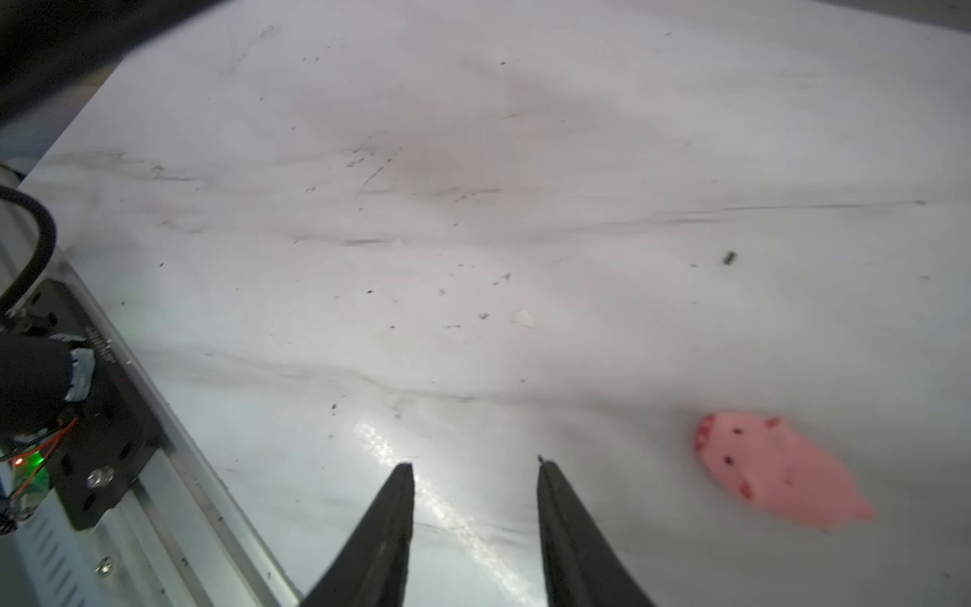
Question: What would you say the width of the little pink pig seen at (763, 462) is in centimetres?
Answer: Roughly 3 cm.

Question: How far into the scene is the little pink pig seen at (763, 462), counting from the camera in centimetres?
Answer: Roughly 13 cm.

